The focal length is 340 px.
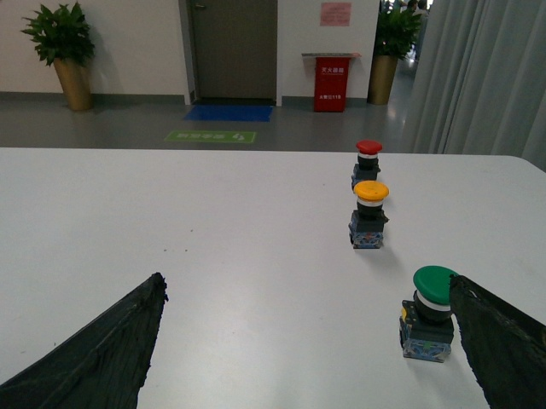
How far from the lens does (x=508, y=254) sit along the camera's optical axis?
0.396 meters

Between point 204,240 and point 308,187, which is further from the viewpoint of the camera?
point 308,187

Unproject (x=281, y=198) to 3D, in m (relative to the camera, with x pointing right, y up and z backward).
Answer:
(0.011, 0.014, -0.503)

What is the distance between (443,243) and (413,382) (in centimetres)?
20.2

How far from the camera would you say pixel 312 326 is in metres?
0.306

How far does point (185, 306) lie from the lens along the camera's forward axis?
326 millimetres

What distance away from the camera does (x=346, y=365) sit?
10.75 inches

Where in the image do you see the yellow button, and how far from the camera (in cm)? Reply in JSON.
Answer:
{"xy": [368, 212], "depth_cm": 37.1}

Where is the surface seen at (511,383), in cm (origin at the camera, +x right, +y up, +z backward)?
(5.5, -4.0, -7.7)

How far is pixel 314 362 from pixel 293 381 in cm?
2.4

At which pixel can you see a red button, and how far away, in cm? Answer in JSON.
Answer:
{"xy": [367, 161], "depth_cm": 49.1}

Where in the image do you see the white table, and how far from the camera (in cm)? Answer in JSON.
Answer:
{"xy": [212, 255], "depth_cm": 39.3}

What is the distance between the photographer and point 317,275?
36.3cm

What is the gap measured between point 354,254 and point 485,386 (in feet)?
1.020

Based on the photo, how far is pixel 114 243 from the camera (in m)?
0.413

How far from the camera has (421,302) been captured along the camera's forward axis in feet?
0.796

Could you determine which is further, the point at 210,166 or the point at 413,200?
the point at 210,166

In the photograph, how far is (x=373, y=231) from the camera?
1.250ft

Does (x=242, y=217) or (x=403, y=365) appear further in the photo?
(x=242, y=217)

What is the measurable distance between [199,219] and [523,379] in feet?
1.358

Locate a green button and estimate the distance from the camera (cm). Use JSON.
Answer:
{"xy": [432, 311], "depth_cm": 23.7}
